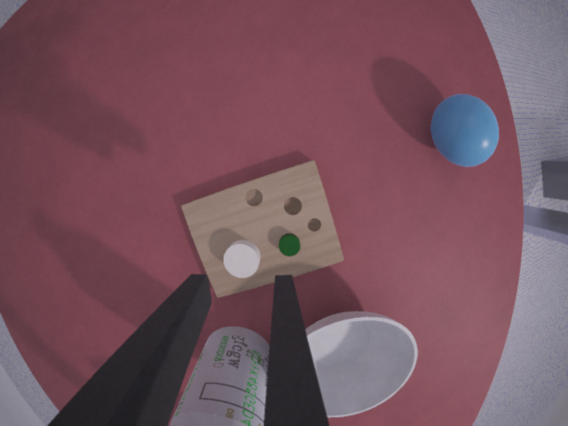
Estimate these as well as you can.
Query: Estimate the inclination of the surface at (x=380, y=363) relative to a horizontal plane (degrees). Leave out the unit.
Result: 56
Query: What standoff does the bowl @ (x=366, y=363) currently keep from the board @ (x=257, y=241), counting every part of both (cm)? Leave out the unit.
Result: 4
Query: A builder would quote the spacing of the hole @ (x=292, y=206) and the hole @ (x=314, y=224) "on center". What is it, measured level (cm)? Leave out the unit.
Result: 2
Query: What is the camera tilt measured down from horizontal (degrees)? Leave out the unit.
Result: 82
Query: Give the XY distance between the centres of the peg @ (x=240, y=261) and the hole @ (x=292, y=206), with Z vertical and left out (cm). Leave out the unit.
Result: 5
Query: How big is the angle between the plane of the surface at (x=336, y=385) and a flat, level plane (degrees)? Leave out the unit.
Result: 56
